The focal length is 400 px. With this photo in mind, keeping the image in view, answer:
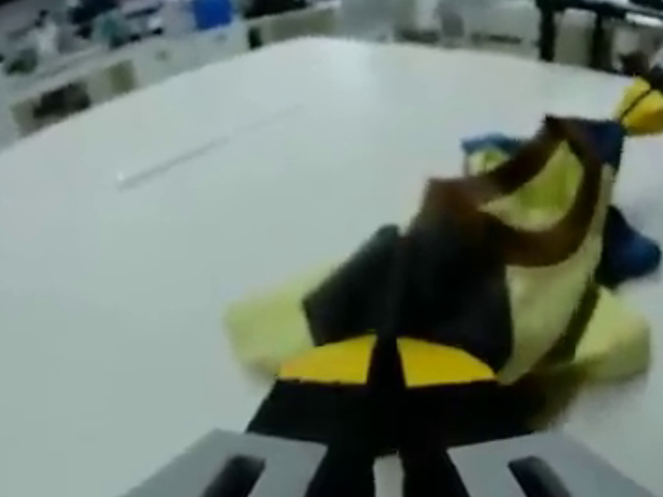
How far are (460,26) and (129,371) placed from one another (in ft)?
13.484

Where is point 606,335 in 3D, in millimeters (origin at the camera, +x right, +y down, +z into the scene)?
(129, 49, 156)

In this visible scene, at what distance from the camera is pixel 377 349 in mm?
111

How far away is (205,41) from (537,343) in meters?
2.468

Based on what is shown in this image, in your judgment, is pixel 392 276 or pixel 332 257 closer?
pixel 392 276

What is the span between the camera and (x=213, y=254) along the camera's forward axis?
0.998ft

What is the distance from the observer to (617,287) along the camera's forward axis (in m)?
0.205

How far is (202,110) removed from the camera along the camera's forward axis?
0.629m

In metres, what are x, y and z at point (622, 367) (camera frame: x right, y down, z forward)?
(0.142, 0.069, 0.155)

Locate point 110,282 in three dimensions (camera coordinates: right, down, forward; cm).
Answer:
(-18.1, 3.5, 29.0)

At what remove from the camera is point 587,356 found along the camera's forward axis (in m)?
0.153

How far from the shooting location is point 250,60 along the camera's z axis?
950mm

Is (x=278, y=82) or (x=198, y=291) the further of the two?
(x=278, y=82)

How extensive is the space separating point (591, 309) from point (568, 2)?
2.685 feet

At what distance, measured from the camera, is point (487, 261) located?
135 millimetres

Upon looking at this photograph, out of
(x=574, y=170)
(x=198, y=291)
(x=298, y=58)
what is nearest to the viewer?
(x=574, y=170)

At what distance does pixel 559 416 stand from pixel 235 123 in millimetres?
531

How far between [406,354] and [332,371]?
21 millimetres

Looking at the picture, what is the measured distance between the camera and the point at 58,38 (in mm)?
3977

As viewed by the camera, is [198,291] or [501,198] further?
[198,291]

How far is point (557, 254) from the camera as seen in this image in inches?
6.28

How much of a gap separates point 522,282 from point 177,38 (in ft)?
8.596

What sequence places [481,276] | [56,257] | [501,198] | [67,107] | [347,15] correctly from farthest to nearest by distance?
[67,107], [347,15], [56,257], [501,198], [481,276]
